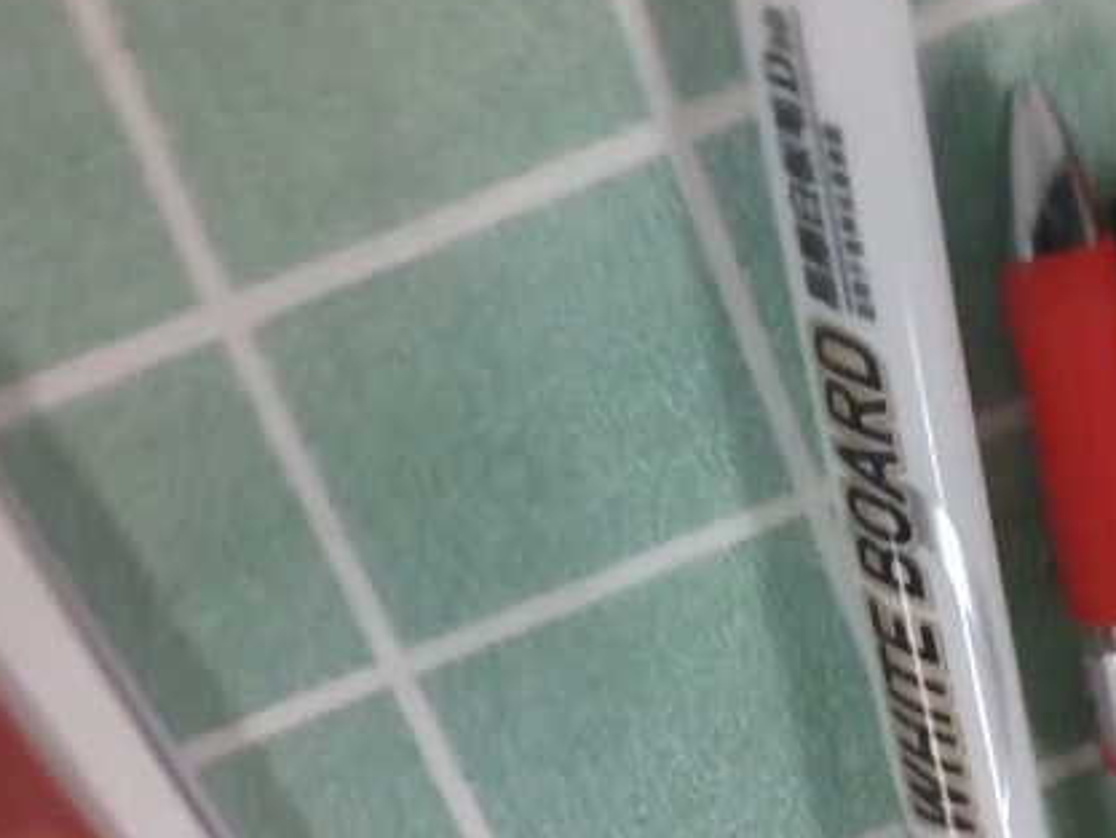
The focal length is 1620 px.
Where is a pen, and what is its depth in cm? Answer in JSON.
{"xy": [822, 9], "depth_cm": 13.6}
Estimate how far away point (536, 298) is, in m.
0.15
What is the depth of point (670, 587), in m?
0.16
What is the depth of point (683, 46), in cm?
15.0
